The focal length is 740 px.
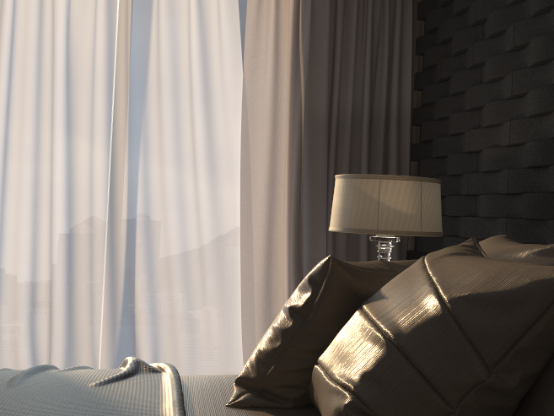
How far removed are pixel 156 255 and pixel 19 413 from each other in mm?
2218

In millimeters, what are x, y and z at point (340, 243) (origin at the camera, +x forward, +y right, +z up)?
(4062, 349, -194)

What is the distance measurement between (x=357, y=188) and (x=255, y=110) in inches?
50.2

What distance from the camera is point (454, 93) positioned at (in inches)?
140

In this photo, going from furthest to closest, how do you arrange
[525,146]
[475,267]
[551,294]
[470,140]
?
[470,140]
[525,146]
[475,267]
[551,294]

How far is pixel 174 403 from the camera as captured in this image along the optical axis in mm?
1652

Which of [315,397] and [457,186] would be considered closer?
[315,397]

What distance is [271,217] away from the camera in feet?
13.0

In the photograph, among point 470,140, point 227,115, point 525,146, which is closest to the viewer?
point 525,146

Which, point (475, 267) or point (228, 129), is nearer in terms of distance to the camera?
point (475, 267)

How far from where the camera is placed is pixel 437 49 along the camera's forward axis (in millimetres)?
3844

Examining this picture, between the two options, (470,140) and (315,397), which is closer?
(315,397)

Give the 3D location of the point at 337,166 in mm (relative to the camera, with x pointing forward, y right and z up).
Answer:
(4109, 339, 230)

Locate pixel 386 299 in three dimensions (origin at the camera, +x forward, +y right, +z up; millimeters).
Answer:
(1438, 214, -179)

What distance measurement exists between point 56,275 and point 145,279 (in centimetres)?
43

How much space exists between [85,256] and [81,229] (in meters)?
0.13

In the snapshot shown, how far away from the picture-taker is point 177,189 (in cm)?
388

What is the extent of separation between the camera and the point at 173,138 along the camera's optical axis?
3.88 meters

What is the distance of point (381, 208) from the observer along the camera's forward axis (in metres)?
2.79

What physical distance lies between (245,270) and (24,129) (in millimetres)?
1297

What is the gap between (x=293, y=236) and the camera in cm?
393

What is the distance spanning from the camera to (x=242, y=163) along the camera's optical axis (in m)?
3.96

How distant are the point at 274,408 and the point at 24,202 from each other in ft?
7.52
